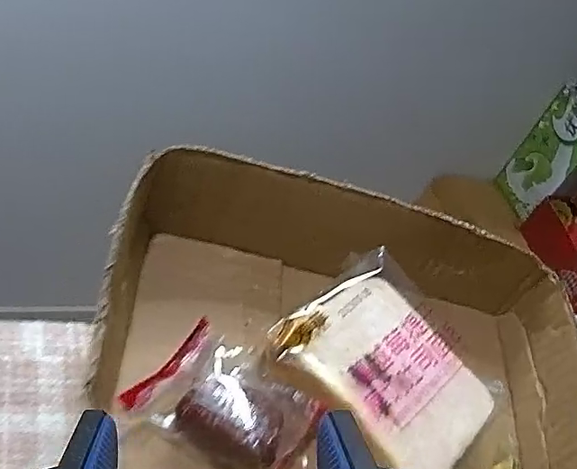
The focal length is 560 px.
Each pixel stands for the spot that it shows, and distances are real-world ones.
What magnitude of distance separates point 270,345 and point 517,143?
806 millimetres

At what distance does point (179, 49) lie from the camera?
607mm

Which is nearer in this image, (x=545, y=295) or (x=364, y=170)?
(x=545, y=295)

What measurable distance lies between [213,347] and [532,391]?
0.205 m

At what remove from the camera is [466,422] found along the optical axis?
0.253 meters

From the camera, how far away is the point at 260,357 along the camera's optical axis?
274mm

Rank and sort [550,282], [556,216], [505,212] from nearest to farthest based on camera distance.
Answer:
[550,282] < [556,216] < [505,212]

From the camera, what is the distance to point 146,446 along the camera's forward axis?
0.225 meters

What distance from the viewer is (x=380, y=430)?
0.772 ft

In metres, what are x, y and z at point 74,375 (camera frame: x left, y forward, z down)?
(0.100, 0.239, 0.066)

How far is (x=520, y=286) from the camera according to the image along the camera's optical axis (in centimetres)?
34.2

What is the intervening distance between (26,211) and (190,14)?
368 mm

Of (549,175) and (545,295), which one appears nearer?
(545,295)

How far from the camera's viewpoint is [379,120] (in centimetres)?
78.3

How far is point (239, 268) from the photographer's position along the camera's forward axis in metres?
0.309

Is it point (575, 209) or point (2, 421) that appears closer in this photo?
point (2, 421)

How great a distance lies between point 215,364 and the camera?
22.9cm

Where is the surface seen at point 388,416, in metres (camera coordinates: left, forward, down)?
(-0.047, 0.241, 0.082)

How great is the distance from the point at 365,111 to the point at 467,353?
0.497m

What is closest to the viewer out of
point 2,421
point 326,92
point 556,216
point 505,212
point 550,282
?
point 2,421

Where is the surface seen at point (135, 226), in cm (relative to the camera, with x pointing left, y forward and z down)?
(7.3, 26.0, -0.4)

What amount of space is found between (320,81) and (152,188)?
0.473 meters

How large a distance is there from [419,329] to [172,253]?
138 mm
